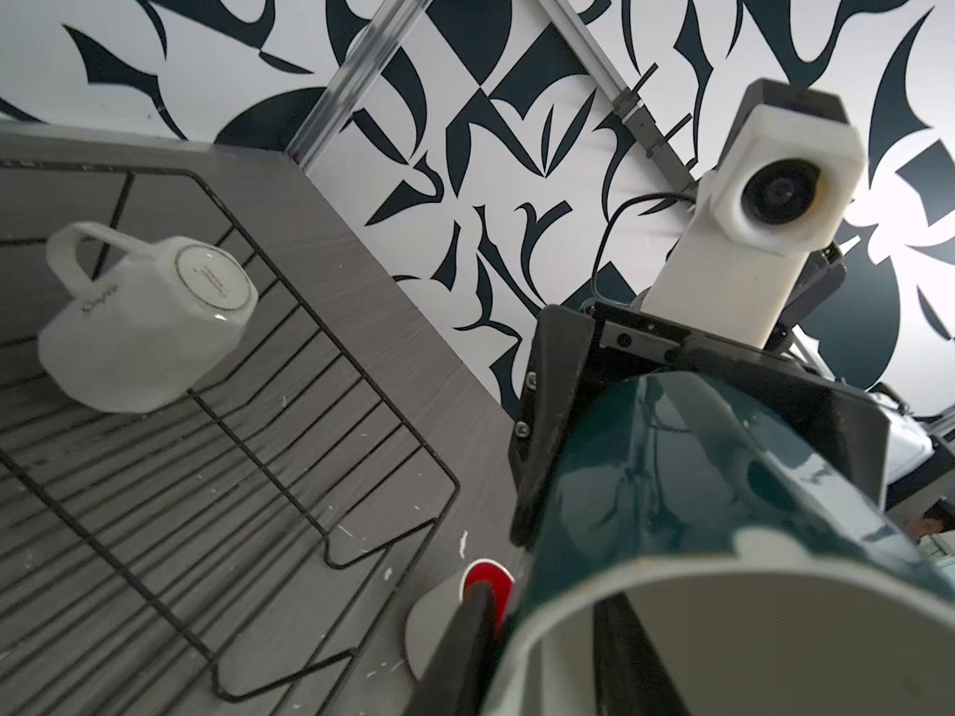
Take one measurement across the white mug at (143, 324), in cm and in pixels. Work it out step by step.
True size ~ 11.8 cm
Edge pixels: (130, 412), (156, 242)
Size in pixels = sqrt((156 - 130)**2 + (412 - 242)**2) = 172 px
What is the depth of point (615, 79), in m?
0.624
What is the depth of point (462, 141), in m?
0.710
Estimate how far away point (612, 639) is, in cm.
6.9
